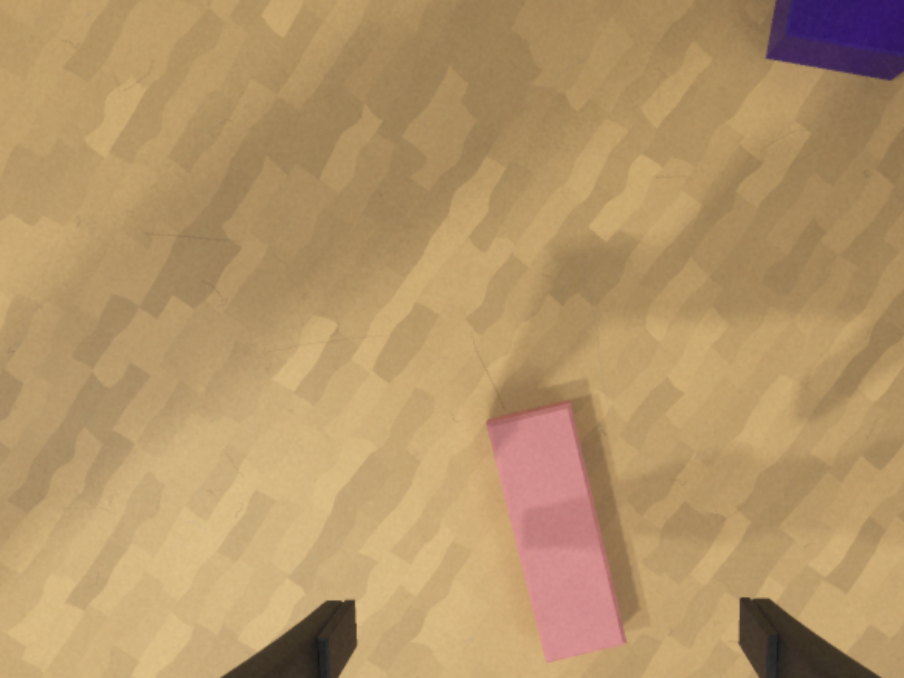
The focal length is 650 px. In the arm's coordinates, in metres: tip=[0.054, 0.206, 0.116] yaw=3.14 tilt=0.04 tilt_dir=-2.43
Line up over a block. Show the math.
Block: pixel (557, 531)
Spot straight below the gripper: (541, 543)
Offset right in the picture ≈ 0.005 m
Offset up in the picture ≈ 0.004 m
Picture right, in the arm's axes = (cos(yaw), sin(yaw)) = (cos(3.14), sin(3.14)) = (-1.000, 0.002)
Picture up, in the arm's axes = (-sin(yaw), cos(yaw)) = (-0.002, -1.000)
Move = offset right * picture right + offset up * picture up = 0.005 * (-1.000, 0.002) + 0.004 * (-0.002, -1.000) = (-0.005, -0.004) m
New position = tip + move = (0.054, 0.206) + (-0.005, -0.004) = (0.049, 0.202) m
Length of the move = sqrt((-0.005)^2 + (-0.004)^2) = 0.006 m
Lined up already (within 0.02 m)? 0.006 < 0.02, so yes
